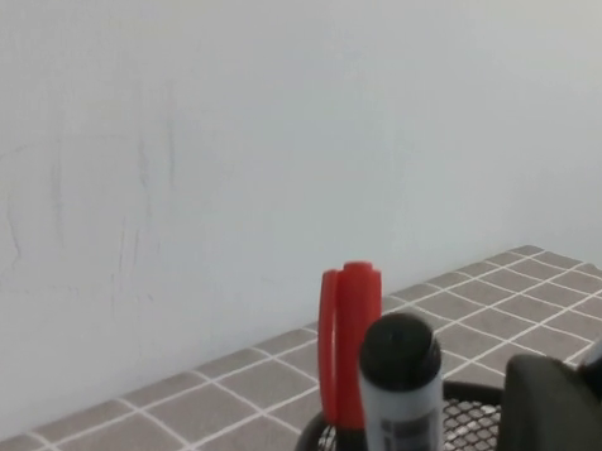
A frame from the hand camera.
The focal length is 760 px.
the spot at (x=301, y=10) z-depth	17.0 in
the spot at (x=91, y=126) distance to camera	13.8 in
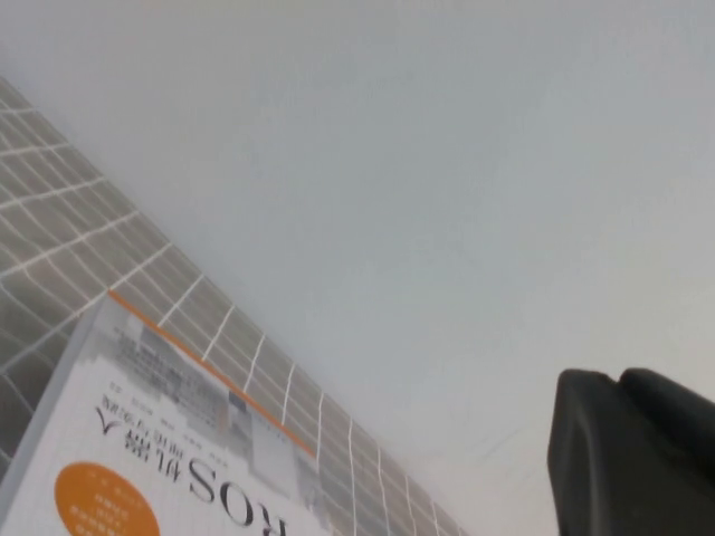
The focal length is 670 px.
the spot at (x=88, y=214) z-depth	24.9 in
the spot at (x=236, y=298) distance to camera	30.3 in
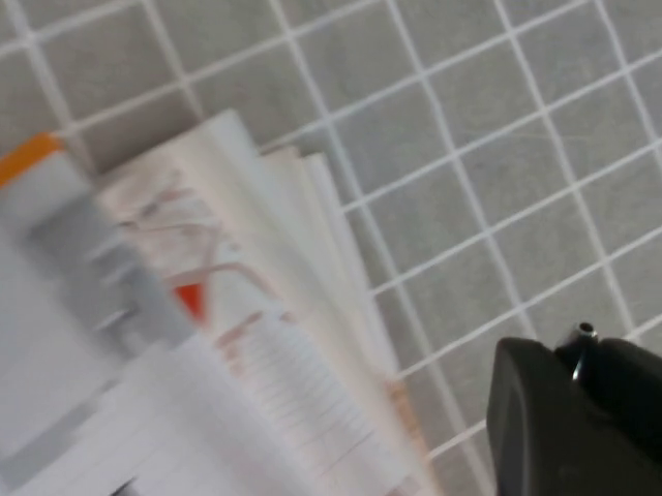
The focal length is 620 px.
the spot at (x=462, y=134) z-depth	11.1 in
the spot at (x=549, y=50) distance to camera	11.4 in
